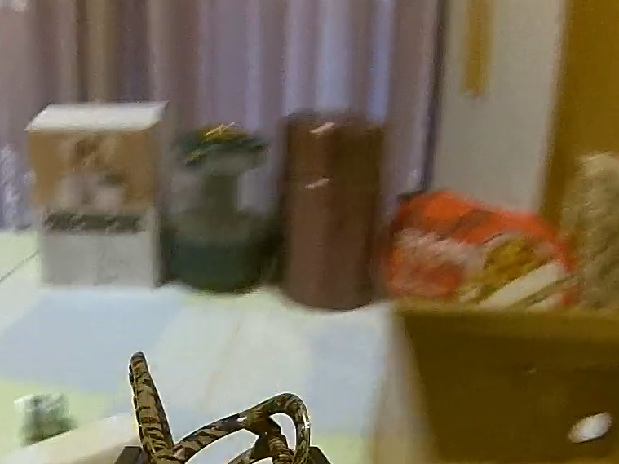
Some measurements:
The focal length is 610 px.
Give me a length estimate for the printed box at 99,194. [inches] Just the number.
7.9
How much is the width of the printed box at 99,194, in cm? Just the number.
13.1
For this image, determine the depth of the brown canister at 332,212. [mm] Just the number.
593
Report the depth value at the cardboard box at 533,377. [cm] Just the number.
38.0
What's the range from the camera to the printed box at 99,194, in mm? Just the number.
618
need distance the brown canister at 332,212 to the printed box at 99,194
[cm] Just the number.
23.8
